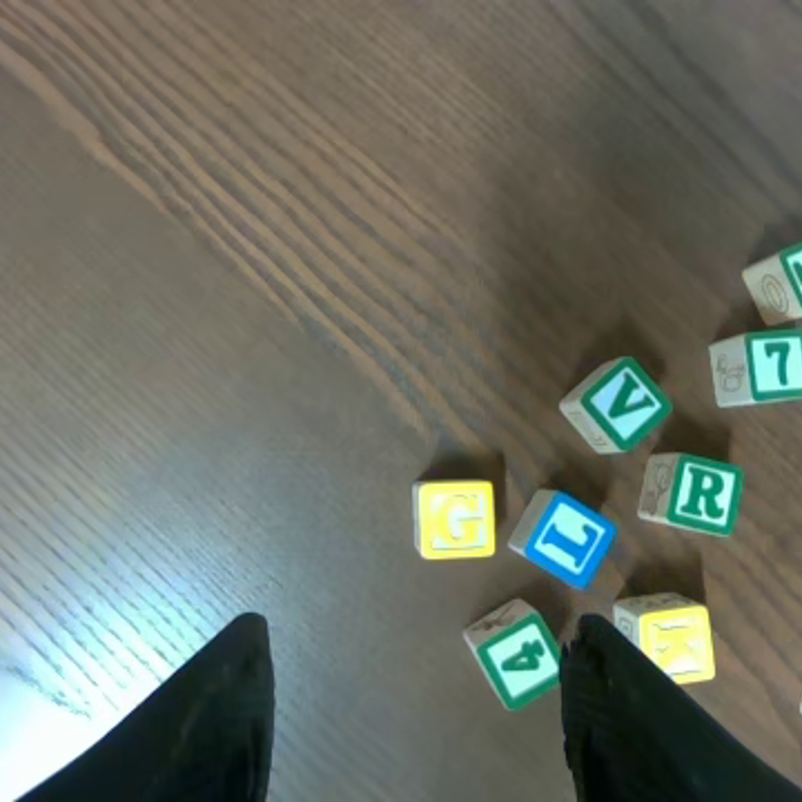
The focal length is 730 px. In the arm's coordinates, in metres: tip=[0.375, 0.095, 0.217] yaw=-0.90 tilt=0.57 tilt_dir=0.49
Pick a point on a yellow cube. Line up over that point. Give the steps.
Yellow cube: pixel (455, 511)
Going straight down, the gripper lands at: (349, 532)
Error right in the image ≈ 0.042 m
Error up in the image ≈ 0.010 m
Image right, in the arm's axes = (cos(yaw), sin(yaw)) = (cos(-0.90), sin(-0.90)) = (0.622, -0.783)
Image up, in the arm's axes = (-sin(yaw), cos(yaw)) = (0.783, 0.622)
Move = error right · image right + error up · image up = 0.042 · (0.622, -0.783) + 0.010 · (0.783, 0.622) = (0.034, -0.027) m
Goal = tip + move = (0.375, 0.095) + (0.034, -0.027) = (0.409, 0.068) m
Length of the move = √(0.034² + (-0.027)²) = 0.043 m
Lined up before moving (within 0.02 m)? 0.043 ≥ 0.02, so no
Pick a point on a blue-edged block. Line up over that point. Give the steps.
Blue-edged block: pixel (564, 535)
Going straight down, the gripper lands at: (349, 532)
Error right in the image ≈ 0.087 m
Error up in the image ≈ 0.001 m
Image right, in the arm's axes = (cos(yaw), sin(yaw)) = (cos(-0.90), sin(-0.90)) = (0.622, -0.783)
Image up, in the arm's axes = (-sin(yaw), cos(yaw)) = (0.783, 0.622)
Move = error right · image right + error up · image up = 0.087 · (0.622, -0.783) + 0.001 · (0.783, 0.622) = (0.055, -0.067) m
Goal = tip + move = (0.375, 0.095) + (0.055, -0.067) = (0.430, 0.028) m
Length of the move = √(0.055² + (-0.067)²) = 0.087 m
Lined up before moving (within 0.02 m)? 0.087 ≥ 0.02, so no
